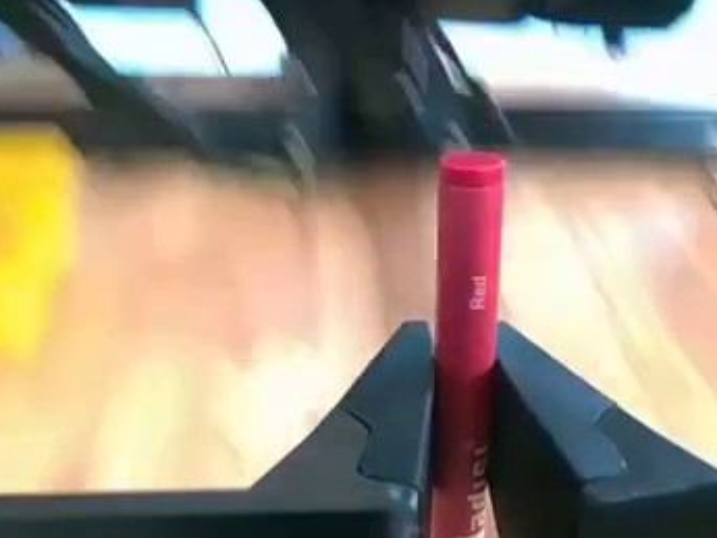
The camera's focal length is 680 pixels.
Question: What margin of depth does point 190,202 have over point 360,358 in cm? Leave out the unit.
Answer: 10.2

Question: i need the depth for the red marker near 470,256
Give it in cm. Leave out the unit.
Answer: 8.2

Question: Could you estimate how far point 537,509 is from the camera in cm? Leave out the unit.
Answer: 7.0

